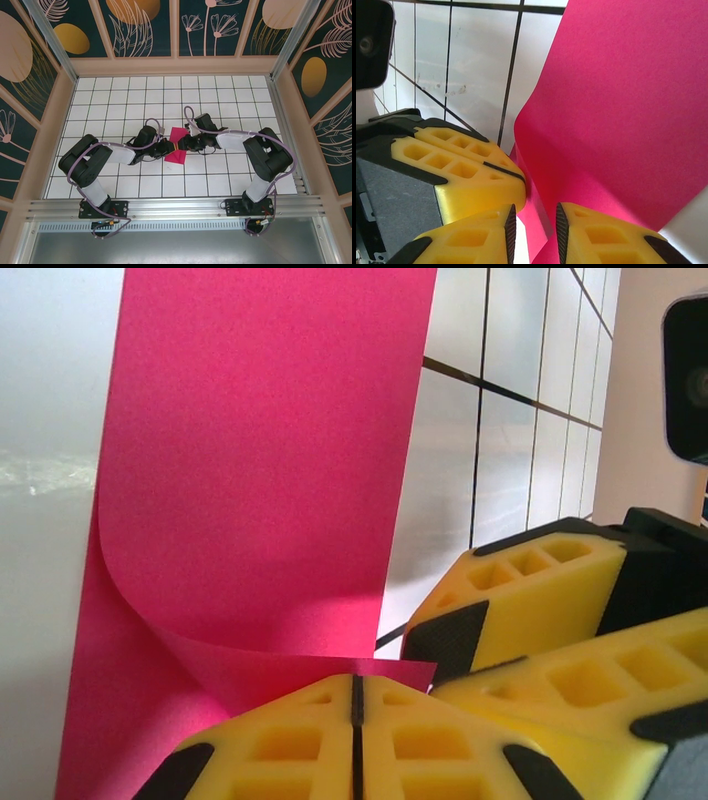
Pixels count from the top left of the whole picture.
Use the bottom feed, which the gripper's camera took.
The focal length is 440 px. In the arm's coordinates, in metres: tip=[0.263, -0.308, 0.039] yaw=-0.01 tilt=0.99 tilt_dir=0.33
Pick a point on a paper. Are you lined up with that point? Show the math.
Paper: at (266, 468)
Spot straight below the gripper: (358, 695)
Offset right in the picture ≈ 0.004 m
Offset up in the picture ≈ 0.048 m
Picture right, in the arm's axes = (cos(yaw), sin(yaw)) = (cos(-0.01), sin(-0.01)) = (1.000, -0.010)
Picture up, in the arm's axes = (-sin(yaw), cos(yaw)) = (0.010, 1.000)
Move = offset right · picture right + offset up · picture up = 0.004 · (1.000, -0.010) + 0.048 · (0.010, 1.000) = (0.004, 0.048) m
Target = tip + move = (0.263, -0.308) + (0.004, 0.048) = (0.267, -0.260) m
Distance to move = √(0.004² + 0.048²) = 0.048 m
Lined up (within 0.02 m)? 0.048 ≥ 0.02, so no
